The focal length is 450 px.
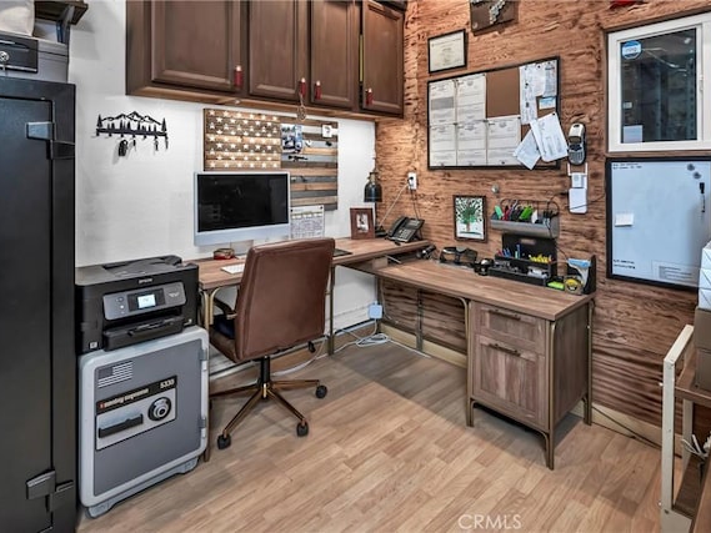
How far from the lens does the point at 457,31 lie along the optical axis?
3004 millimetres

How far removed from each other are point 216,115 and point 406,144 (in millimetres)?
1430

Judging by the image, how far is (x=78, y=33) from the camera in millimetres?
2254

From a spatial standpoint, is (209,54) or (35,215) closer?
(35,215)

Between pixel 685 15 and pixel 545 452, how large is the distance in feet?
7.07

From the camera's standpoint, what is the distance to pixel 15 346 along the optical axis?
1567 mm

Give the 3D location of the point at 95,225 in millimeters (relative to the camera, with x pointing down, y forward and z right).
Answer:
(-216, 2400, -1360)

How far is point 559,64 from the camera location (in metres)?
2.49

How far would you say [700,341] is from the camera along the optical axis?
57.2 inches

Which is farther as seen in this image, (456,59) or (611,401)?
(456,59)

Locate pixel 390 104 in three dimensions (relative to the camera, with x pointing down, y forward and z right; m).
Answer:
(-1.19, 3.31, 0.26)

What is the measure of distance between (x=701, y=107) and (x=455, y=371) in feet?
6.72

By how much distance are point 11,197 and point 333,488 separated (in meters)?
1.66

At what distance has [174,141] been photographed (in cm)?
264

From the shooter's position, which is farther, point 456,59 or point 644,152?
point 456,59

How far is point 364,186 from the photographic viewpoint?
12.1 ft

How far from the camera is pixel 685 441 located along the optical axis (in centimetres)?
159

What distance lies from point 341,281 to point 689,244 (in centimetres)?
229

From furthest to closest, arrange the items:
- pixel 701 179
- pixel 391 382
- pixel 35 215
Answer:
pixel 391 382, pixel 701 179, pixel 35 215

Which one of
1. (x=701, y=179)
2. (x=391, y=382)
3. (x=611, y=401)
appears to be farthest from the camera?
(x=391, y=382)

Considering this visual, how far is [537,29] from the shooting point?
2578 mm

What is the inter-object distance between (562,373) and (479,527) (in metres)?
0.86

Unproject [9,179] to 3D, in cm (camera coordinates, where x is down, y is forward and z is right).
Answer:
(-29, 150, -113)
